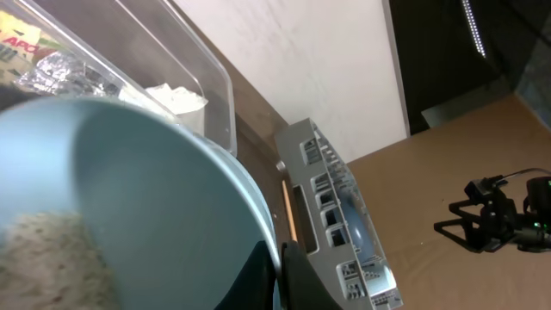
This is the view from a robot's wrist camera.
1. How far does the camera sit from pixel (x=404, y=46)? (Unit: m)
0.739 m
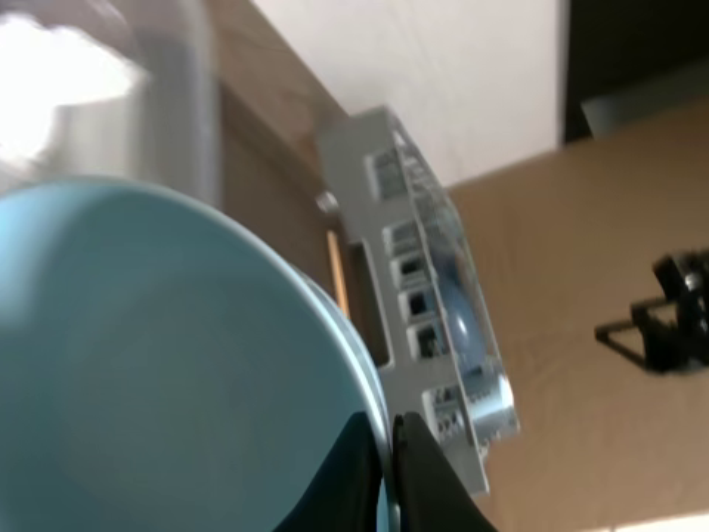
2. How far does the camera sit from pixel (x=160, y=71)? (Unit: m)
0.206 m
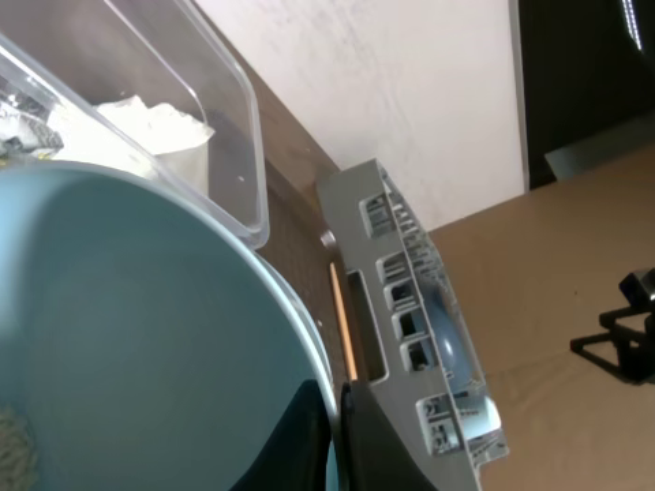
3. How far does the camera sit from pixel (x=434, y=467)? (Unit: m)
0.492 m
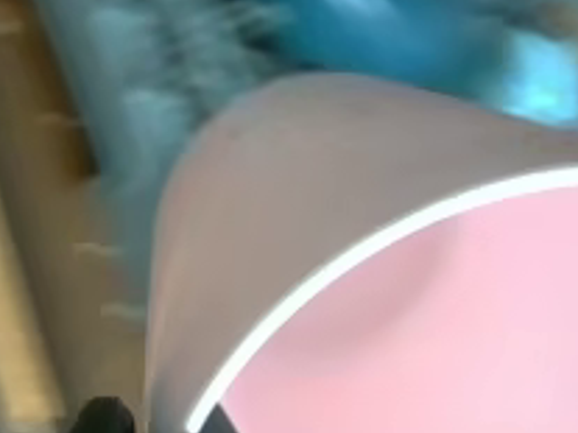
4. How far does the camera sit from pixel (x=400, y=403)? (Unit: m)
0.152 m
